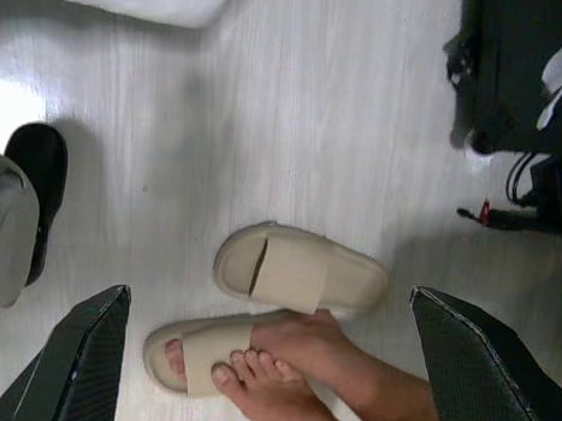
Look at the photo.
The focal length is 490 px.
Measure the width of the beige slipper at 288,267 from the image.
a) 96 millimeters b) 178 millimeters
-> a
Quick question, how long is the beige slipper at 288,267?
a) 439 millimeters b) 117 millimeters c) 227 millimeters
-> c
